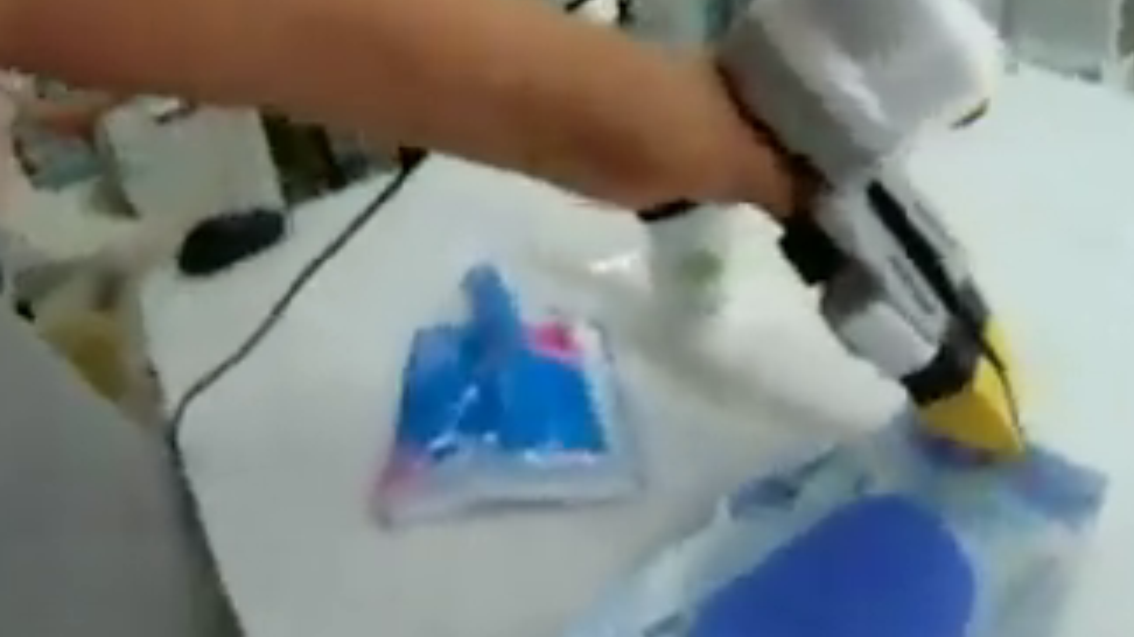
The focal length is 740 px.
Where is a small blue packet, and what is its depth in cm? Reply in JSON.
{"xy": [512, 407], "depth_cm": 30.0}
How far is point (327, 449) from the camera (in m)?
0.345
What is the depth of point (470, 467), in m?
0.286
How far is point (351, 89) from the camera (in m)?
0.187
